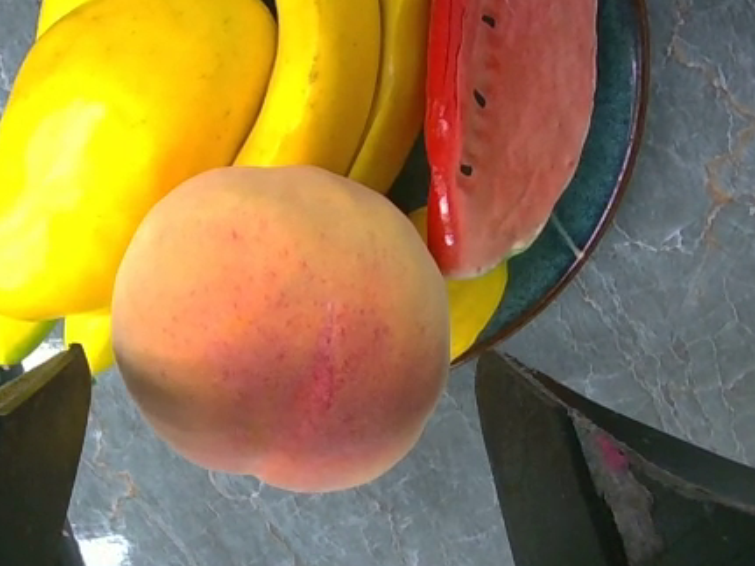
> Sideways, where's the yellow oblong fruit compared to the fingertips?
left: 41 millimetres
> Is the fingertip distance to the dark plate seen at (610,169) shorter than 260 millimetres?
yes
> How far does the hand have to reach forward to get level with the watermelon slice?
80 millimetres
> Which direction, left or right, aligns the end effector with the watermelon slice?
right
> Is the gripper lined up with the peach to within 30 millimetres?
yes
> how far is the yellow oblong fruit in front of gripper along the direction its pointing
64 millimetres
